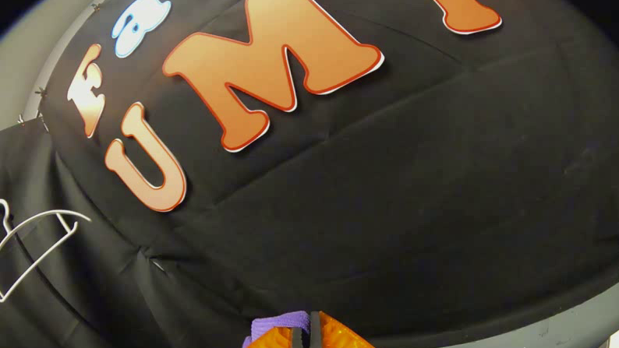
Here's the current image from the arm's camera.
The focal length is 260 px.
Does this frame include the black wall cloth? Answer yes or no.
Yes
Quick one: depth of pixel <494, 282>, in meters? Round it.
0.54m
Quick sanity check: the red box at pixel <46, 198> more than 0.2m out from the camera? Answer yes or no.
This photo doesn't show any red box.
